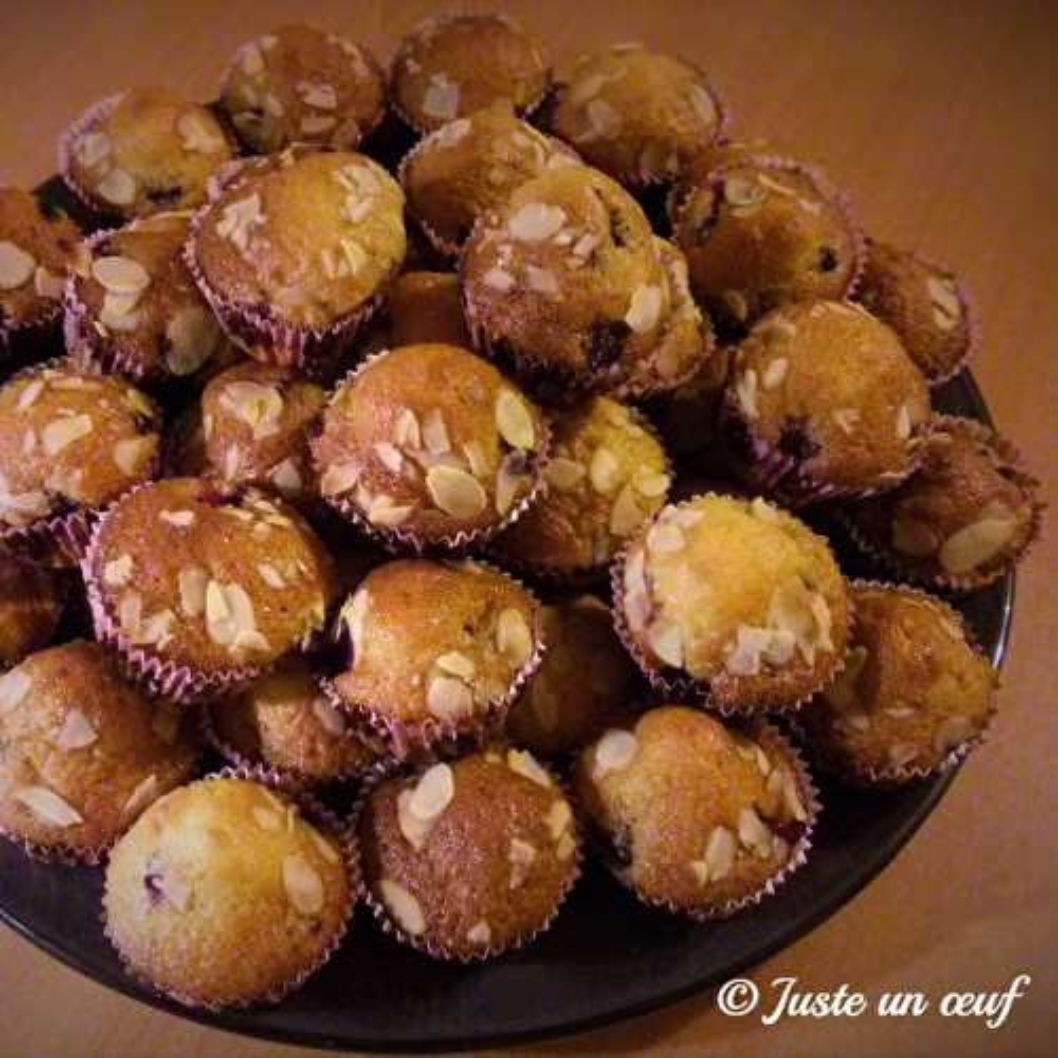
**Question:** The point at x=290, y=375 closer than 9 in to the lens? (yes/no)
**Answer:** No

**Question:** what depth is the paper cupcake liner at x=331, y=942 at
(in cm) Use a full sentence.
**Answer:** The distance between the lens and the paper cupcake liner at x=331, y=942 is 36.4 cm.

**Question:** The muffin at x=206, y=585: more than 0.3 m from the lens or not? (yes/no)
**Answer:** Yes

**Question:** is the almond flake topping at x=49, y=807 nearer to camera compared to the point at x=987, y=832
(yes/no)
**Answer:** Yes

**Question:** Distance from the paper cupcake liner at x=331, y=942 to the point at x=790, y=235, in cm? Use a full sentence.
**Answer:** A straight line from the point at x=790, y=235 to the paper cupcake liner at x=331, y=942 would be 22.4 cm long.

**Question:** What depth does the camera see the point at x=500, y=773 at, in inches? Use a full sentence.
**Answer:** From where the picture was taken, the point at x=500, y=773 is about 14.7 in away.

